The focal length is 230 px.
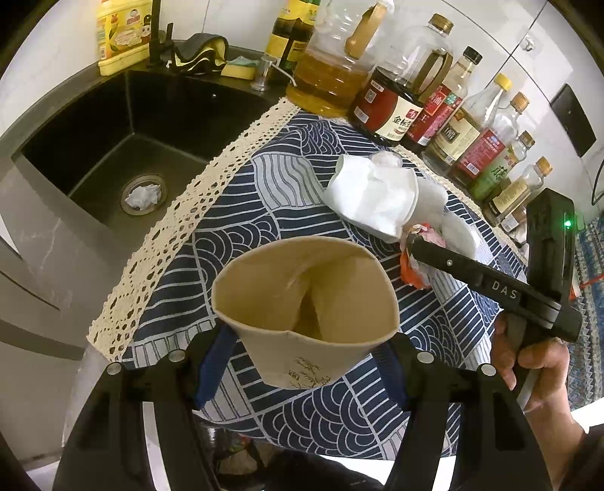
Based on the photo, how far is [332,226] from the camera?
0.227m

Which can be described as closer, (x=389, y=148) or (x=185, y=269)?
(x=185, y=269)

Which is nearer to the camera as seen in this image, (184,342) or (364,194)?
(184,342)

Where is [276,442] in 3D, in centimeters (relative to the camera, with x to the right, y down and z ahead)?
(-1.9, 13.6, 12.6)

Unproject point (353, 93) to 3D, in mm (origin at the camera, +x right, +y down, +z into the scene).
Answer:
(83, -259, 309)

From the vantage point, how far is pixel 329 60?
0.252 m

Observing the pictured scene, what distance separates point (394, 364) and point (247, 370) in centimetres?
10.7

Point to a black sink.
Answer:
(125, 132)

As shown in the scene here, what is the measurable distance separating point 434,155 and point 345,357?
1.359 ft

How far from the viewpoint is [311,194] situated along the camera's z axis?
23.8 centimetres

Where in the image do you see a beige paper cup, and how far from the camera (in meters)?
(305, 298), 0.133 meters

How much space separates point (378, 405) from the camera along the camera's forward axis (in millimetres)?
156

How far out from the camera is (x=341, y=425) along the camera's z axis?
0.140 meters

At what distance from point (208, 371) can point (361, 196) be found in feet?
0.592

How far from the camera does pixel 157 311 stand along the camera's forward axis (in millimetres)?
136

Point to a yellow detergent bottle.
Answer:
(120,34)

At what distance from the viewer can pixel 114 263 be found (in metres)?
0.144

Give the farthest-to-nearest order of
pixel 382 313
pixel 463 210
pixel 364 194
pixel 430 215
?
pixel 463 210 > pixel 430 215 > pixel 364 194 > pixel 382 313

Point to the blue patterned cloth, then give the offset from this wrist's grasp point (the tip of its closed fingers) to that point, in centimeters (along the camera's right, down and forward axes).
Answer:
(264, 181), offset (-3.9, -10.5, 9.3)

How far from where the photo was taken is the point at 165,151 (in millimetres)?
436

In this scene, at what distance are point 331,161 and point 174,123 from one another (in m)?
0.368
